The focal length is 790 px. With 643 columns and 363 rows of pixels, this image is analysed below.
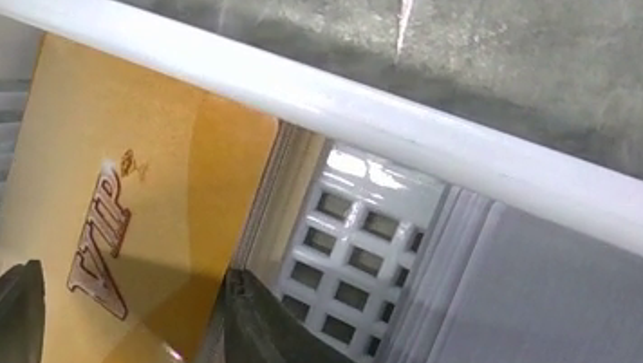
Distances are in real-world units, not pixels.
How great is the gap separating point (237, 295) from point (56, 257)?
0.05 metres

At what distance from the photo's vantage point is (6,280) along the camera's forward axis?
0.12 metres

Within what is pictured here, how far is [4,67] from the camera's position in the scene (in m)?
0.15

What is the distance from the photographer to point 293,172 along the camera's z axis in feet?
0.48

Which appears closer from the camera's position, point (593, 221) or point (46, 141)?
point (593, 221)

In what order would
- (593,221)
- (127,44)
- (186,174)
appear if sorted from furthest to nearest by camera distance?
(186,174)
(127,44)
(593,221)

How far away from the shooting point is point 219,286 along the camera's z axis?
14.5 cm

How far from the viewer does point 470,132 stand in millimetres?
104

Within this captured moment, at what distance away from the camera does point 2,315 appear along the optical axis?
10.7cm

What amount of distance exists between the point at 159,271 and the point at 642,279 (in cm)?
8.3

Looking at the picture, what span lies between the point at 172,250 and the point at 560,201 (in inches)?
2.88

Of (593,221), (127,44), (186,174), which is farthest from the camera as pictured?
(186,174)

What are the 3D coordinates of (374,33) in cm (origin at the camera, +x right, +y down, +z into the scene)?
(0.9, -2.8, 15.1)

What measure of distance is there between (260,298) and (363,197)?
0.124ft

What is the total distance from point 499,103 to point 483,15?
0.02 meters

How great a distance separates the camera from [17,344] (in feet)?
0.36

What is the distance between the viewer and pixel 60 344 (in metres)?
0.15

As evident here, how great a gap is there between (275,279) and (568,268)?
0.170 ft

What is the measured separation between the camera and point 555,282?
0.482 ft

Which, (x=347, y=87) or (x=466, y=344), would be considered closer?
(x=347, y=87)

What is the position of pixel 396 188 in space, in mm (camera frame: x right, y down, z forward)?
(13, 1, 151)

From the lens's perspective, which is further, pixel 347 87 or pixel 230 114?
pixel 230 114

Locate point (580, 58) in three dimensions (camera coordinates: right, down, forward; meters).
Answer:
(0.042, -0.020, 0.142)
